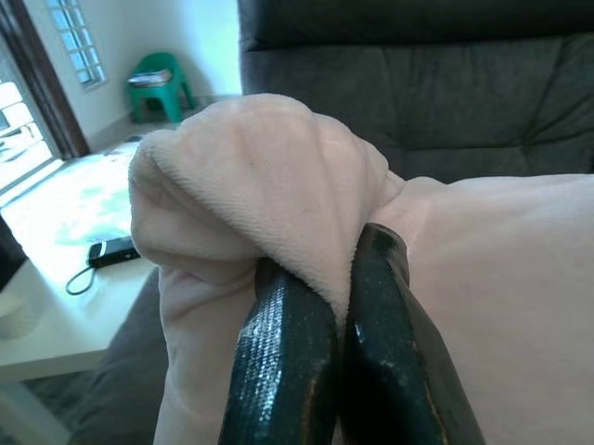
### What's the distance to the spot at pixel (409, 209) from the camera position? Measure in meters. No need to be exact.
It's roughly 0.12 m from the lens.

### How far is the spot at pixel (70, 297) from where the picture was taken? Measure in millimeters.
Looks like 767 mm.

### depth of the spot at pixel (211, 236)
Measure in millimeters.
The spot at pixel (211, 236) sits about 84 mm away.

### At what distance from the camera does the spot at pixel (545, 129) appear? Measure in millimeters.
Its depth is about 670 mm.

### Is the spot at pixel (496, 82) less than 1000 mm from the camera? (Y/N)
Y.

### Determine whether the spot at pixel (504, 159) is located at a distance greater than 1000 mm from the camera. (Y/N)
N.

